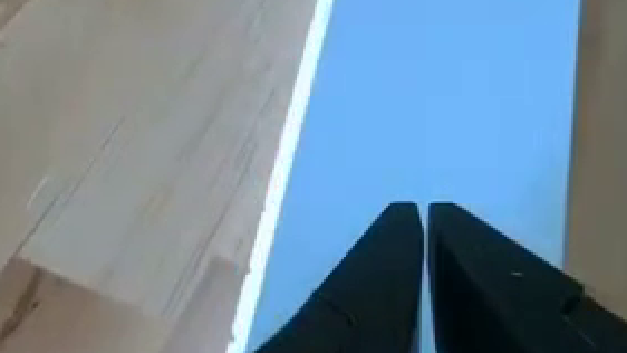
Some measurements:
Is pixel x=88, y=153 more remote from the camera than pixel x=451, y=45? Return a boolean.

True

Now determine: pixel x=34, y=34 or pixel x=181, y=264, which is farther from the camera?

Pixel x=34, y=34.

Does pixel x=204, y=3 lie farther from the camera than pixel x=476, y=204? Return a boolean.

True

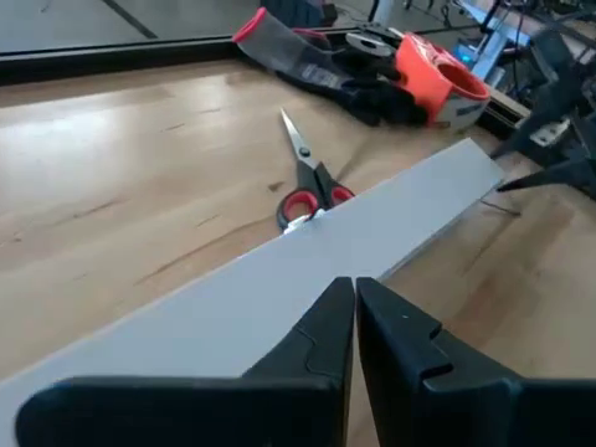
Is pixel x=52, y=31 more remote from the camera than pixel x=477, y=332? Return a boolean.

True

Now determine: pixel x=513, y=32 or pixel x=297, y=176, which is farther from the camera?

Pixel x=513, y=32.

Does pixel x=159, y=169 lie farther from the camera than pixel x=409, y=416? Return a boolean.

True

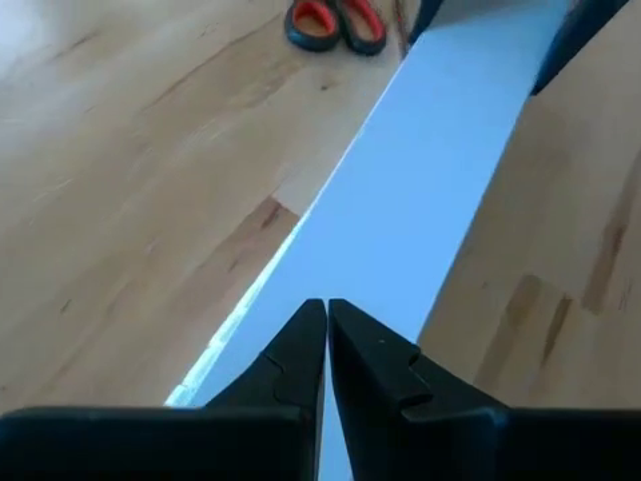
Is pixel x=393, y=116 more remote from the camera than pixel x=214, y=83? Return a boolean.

False

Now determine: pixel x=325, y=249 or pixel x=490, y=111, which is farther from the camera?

Pixel x=490, y=111.

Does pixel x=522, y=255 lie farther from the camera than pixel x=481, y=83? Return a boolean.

True

